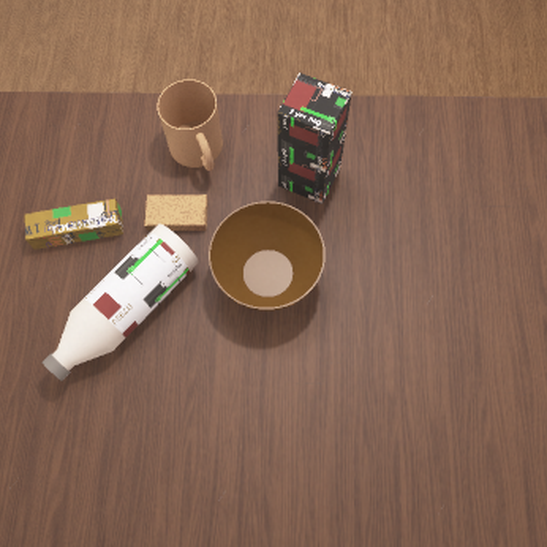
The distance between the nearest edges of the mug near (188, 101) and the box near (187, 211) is 3 centimeters.
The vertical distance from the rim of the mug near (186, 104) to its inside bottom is 9 centimeters.
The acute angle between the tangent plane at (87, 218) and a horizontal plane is 1°.
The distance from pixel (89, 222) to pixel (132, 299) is 13 centimeters.
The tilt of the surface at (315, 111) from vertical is 90°.
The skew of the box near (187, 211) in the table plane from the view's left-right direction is 0°.
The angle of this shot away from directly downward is 20°.
